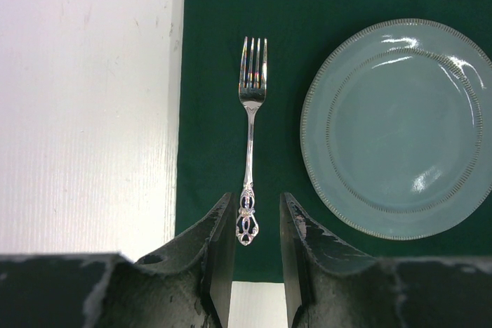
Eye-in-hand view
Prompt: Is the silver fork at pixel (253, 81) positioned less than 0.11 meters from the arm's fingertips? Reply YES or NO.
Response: NO.

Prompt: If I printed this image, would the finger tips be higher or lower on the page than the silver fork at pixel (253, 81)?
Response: Lower.

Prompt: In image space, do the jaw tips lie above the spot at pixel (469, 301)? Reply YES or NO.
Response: YES.

